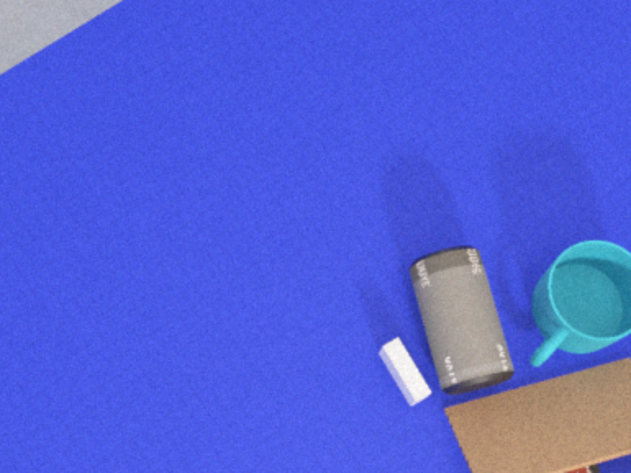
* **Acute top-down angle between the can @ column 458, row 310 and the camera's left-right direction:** 76°
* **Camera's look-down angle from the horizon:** 74°
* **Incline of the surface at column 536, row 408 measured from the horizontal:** 31°
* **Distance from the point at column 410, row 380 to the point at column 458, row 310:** 75 millimetres
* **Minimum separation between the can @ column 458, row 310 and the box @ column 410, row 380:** 11 millimetres
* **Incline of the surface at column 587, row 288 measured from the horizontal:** 0°
